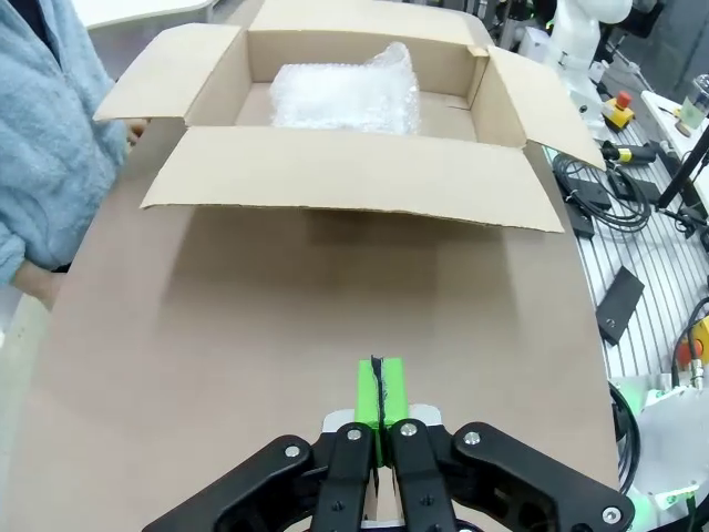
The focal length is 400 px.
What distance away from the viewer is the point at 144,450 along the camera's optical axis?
0.292 meters

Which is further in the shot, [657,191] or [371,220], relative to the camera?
[657,191]

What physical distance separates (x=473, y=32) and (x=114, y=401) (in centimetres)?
94.2

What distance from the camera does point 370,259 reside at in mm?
412

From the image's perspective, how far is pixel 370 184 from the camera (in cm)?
30.8

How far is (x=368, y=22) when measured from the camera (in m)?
0.520

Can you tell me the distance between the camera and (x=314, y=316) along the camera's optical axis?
0.374m

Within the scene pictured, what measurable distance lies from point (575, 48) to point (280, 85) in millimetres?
668

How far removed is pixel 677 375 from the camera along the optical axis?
0.441m

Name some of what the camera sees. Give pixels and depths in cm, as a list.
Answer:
- clocks [346, 95]: 45.1 cm

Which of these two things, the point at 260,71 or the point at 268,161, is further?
the point at 260,71

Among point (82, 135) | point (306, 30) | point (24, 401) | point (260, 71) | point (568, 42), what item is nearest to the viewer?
point (24, 401)

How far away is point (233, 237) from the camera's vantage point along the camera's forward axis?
41.9 cm

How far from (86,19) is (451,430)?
4.718 feet

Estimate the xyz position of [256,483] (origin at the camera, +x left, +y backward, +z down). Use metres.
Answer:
(0.023, -0.083, 0.050)

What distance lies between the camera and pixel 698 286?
0.598 meters

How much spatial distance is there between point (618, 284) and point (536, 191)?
39.3cm

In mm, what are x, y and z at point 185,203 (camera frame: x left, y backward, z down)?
(127, -284, -52)
